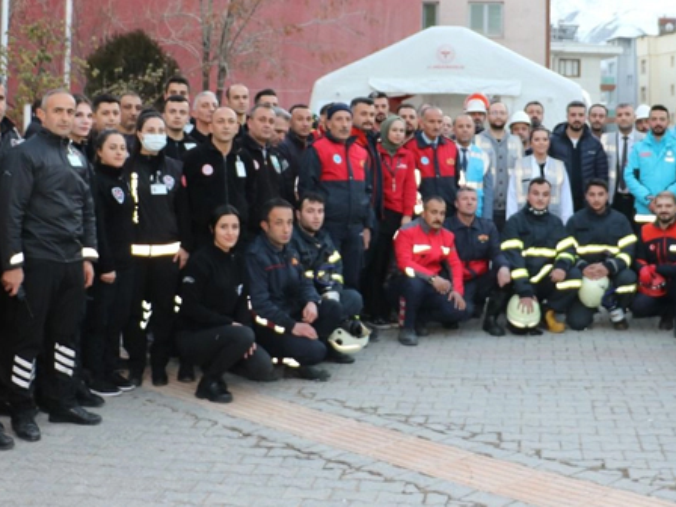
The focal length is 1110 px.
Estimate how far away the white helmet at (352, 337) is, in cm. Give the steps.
Endpoints: (327, 338), (370, 338)
Real span: about 35.4 cm
Apparent span = 370 - 327 = 43 px
Depth = focal length * real span / apparent span = 1110 * 35.4 / 43 = 913.8 cm
